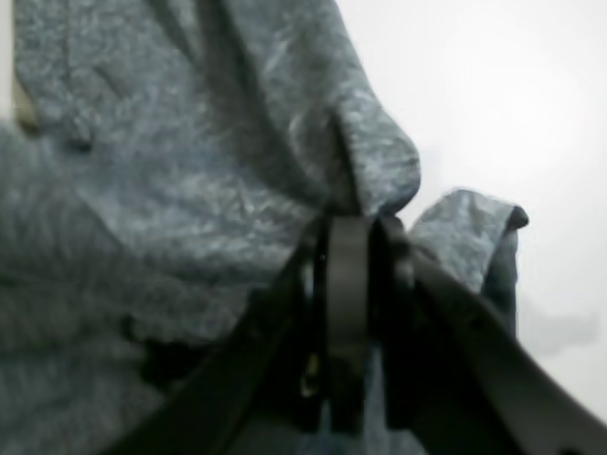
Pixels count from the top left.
**Question:** Is point (591, 214) in front of point (32, 111), as seen from the camera?
**Answer:** no

**Question:** Work out whether point (563, 129) or point (47, 85) is the more distant one. Tell me briefly.
**Answer:** Of point (563, 129) and point (47, 85), the more remote from the camera is point (563, 129).

**Question:** Could you estimate how far point (595, 285) is from the camera? Tell me briefly.
**Answer:** Seen from the camera, point (595, 285) lies at a depth of 23.6 cm.

**Question:** For this image, determine the depth of point (506, 58). Tell me briefly.
**Answer:** In camera coordinates, point (506, 58) has a depth of 24.2 cm.

**Question:** Estimate how far point (32, 111) lies from point (555, 208) in the physical scene. Tell me briefly.
**Answer:** The Euclidean distance from point (555, 208) to point (32, 111) measures 23.0 cm.

